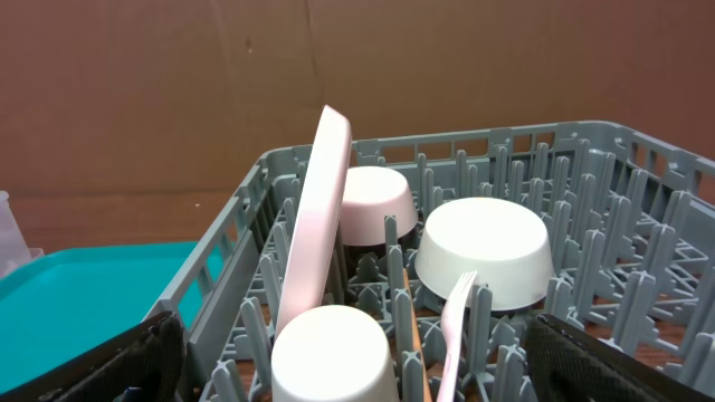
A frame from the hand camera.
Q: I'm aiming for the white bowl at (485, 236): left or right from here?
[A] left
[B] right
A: B
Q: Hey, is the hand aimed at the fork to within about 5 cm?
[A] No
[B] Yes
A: A
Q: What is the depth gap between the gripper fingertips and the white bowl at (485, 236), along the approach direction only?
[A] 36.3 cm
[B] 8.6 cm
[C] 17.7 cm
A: C
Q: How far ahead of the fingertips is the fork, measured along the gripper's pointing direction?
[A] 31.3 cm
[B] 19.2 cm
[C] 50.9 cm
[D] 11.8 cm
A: D
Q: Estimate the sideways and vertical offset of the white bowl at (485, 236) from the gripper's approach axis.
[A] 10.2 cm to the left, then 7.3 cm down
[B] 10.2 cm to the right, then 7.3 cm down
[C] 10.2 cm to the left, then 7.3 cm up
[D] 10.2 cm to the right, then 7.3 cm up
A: B
